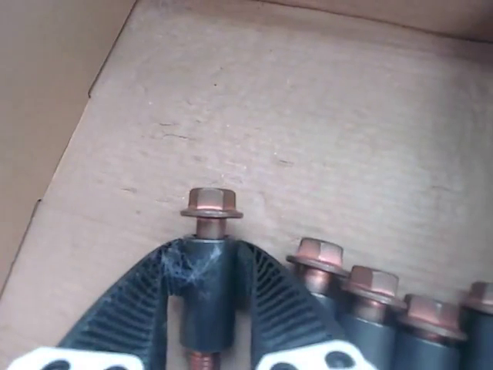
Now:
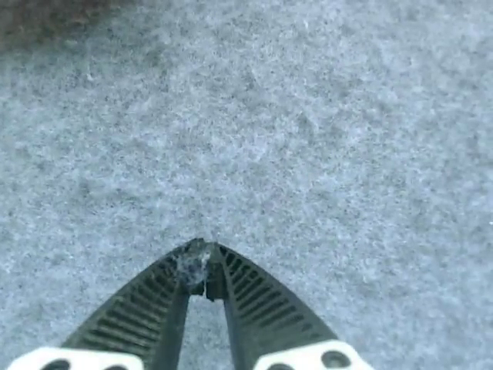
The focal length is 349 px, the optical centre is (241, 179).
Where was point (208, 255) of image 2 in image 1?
moved
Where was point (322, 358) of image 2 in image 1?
on the gripper
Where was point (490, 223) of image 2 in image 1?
out of view
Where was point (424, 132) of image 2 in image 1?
out of view
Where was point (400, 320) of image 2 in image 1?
out of view
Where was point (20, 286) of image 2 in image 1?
out of view
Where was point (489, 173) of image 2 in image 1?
out of view
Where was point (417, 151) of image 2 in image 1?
out of view
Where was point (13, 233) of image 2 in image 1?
out of view
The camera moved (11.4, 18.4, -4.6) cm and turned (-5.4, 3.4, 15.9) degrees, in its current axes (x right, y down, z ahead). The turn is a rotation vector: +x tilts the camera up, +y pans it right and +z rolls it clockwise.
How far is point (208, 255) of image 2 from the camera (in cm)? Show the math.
Match in image 1: it moved, so can't triangulate
Estimated depth ≈ 10.9 cm
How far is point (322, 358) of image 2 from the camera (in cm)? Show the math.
Match in image 1: it moves with the camera, so can't triangulate
Estimated depth ≈ 7.4 cm
